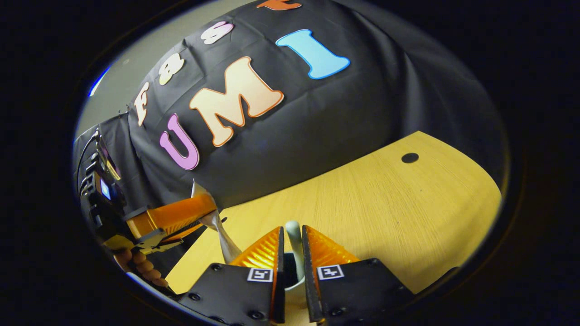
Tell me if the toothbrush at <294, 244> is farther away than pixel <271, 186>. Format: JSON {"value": false}
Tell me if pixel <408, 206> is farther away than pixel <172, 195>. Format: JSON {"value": false}
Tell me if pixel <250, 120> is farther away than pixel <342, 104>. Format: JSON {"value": true}
